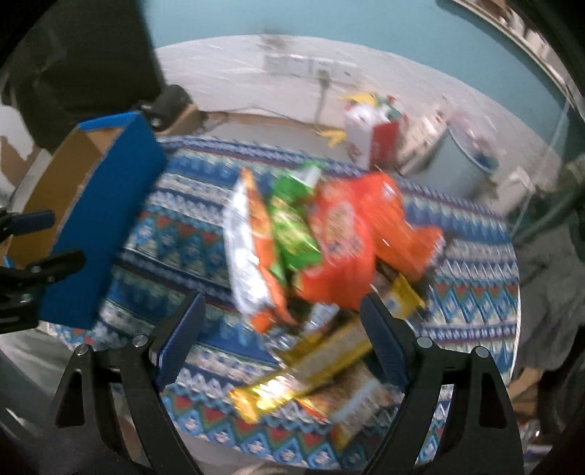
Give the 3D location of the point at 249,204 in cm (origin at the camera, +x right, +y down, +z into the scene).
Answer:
(-3.4, -3.2, 22.1)

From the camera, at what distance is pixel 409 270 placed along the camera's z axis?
0.705ft

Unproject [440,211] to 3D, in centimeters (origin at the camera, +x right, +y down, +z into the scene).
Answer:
(23.2, -3.7, 27.5)

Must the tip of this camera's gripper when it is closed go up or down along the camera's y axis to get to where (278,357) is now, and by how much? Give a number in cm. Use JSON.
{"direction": "down", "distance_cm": 9.4}

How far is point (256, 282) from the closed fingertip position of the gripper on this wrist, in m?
0.069

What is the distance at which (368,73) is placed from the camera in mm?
573

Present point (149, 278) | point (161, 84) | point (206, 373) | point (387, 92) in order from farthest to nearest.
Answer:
point (161, 84) → point (387, 92) → point (149, 278) → point (206, 373)

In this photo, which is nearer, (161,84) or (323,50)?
(323,50)

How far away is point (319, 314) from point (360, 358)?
0.065 metres

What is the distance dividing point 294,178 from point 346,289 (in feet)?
0.434

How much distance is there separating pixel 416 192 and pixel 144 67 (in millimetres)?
1043

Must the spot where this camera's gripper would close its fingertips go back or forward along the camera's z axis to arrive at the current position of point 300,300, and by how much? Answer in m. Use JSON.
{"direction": "forward", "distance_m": 0.102}

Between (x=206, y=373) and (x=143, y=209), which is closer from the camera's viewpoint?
(x=206, y=373)

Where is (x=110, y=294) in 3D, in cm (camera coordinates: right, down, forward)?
(-22.9, 7.7, 22.6)

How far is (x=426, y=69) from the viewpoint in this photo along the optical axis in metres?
0.467

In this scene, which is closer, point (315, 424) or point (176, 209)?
point (315, 424)

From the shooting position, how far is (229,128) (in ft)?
2.931

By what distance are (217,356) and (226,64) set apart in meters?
0.928

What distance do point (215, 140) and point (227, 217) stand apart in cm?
16.6

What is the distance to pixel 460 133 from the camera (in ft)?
1.571

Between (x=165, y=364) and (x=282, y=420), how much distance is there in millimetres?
193

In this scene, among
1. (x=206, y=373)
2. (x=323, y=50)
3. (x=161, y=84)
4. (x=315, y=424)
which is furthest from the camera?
(x=161, y=84)

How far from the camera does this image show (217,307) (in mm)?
246

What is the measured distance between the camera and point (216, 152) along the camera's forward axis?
1.044 feet

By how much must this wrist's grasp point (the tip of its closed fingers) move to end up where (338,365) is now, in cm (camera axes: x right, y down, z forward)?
(4.9, 8.0, 4.8)

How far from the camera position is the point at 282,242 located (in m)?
0.229

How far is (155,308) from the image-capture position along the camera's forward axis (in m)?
0.231
